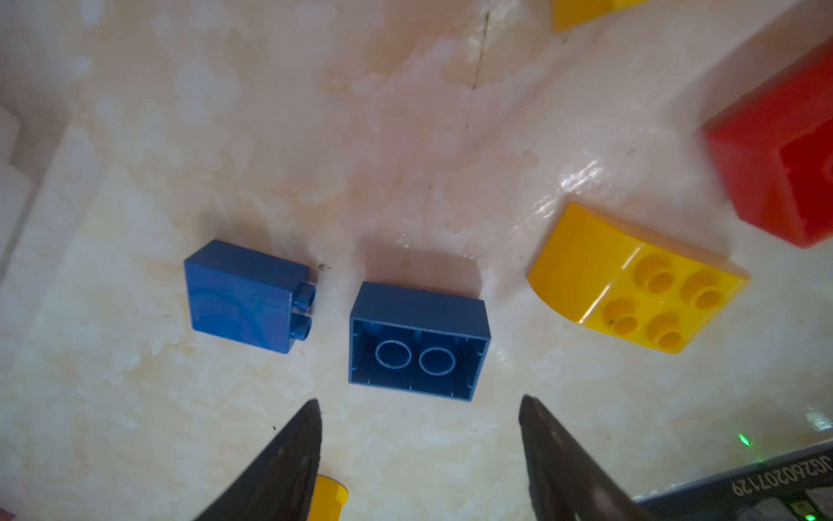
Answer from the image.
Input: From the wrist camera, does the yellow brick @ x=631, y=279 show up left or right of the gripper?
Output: Right.
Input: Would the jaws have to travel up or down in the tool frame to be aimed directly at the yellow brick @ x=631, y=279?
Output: Up.
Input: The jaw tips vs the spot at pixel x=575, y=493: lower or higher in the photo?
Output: Higher.
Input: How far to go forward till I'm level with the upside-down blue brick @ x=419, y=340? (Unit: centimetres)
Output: 2.6 cm.
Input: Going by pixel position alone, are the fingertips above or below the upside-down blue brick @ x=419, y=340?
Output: Below.
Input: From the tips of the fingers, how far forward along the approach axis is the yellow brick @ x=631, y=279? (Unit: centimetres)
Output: 1.4 cm.
